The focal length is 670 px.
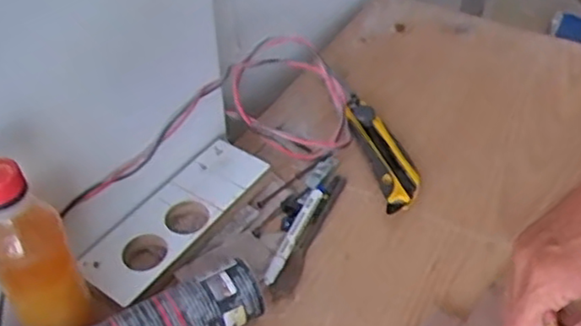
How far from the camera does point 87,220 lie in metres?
0.531

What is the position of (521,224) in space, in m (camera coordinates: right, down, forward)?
(0.201, 0.053, 0.584)

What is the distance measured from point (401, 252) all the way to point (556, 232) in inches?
7.06

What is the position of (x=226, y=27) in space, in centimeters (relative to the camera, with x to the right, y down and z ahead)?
(-6.6, -14.0, 69.5)

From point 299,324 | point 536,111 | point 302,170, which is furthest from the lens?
point 536,111

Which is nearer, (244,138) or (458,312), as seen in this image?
(458,312)

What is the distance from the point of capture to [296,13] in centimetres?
84.0

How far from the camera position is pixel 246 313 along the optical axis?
48.9 centimetres

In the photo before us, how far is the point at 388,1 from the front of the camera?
2.841 ft

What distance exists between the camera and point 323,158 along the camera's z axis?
64.3 cm

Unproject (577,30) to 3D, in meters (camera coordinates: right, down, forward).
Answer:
(0.827, -0.381, 1.943)

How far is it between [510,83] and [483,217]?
0.209 m

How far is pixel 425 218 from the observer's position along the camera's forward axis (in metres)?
0.592

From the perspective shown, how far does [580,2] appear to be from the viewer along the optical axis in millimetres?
2004

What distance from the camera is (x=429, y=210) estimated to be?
0.597m

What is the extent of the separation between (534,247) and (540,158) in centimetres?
25.9

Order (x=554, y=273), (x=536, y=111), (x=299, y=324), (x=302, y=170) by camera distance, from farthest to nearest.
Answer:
(x=536, y=111) > (x=302, y=170) > (x=299, y=324) > (x=554, y=273)

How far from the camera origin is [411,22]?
2.697 ft

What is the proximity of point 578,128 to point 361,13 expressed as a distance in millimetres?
298

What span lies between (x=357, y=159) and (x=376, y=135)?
0.038 metres

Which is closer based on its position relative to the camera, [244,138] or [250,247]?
[250,247]

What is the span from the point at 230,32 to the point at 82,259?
0.956 feet

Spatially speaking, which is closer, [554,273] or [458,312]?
[554,273]
